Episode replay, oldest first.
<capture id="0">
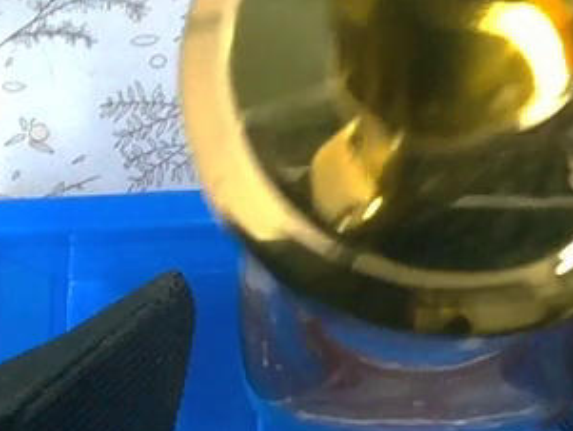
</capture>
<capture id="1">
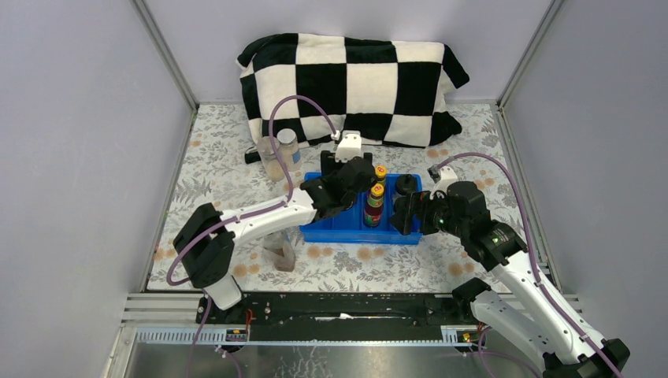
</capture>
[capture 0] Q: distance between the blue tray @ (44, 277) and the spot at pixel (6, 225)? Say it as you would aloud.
fifty-one millimetres
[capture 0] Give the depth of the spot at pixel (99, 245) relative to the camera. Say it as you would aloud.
two hundred sixty-three millimetres
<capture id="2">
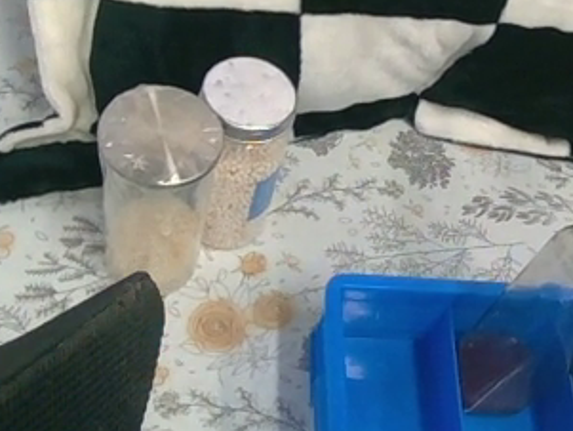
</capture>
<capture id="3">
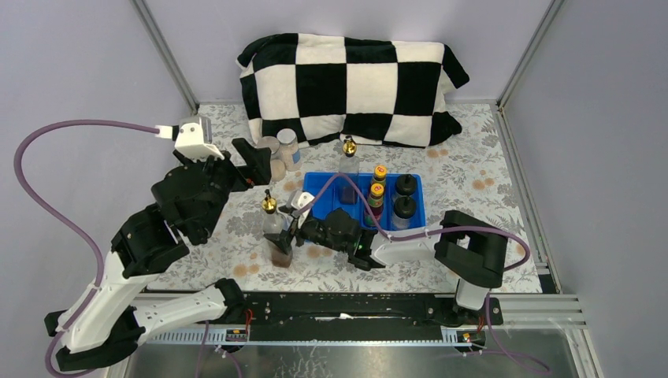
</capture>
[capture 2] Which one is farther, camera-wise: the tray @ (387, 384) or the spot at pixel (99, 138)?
the tray @ (387, 384)
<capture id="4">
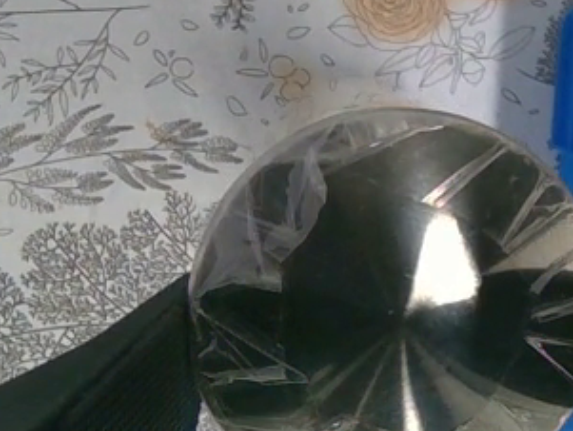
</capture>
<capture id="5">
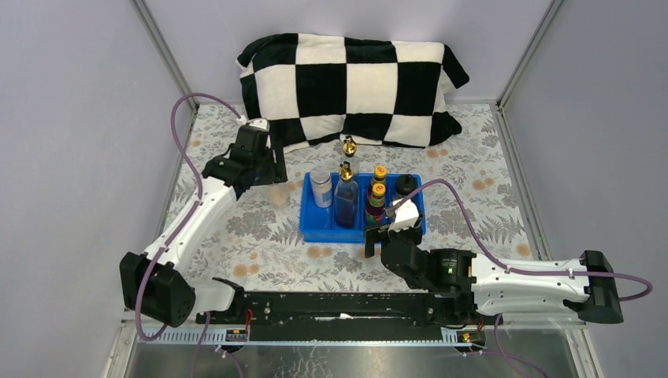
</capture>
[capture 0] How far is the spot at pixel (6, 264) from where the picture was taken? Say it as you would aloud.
two hundred sixty-nine millimetres
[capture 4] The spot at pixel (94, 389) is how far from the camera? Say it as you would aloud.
ninety-eight millimetres
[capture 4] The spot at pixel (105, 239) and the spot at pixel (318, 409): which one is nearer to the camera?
the spot at pixel (318, 409)
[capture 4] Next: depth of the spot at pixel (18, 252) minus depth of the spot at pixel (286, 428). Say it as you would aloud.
one hundred ninety-two millimetres
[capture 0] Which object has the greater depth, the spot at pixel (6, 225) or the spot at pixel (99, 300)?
the spot at pixel (99, 300)
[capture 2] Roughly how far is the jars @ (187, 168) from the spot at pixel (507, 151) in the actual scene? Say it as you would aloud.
three hundred fifty millimetres
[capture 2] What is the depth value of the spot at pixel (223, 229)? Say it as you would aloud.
five hundred ninety-three millimetres
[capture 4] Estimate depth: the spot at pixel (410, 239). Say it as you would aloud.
one hundred twenty-seven millimetres
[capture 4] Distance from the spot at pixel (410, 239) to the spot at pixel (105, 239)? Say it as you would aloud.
two hundred sixteen millimetres
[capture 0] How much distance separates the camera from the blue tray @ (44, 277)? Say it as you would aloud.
two hundred ninety-six millimetres
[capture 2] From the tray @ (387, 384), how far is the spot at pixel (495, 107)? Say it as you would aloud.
two hundred fifty-eight millimetres
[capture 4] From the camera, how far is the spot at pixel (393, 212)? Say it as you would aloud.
one hundred twenty-seven millimetres
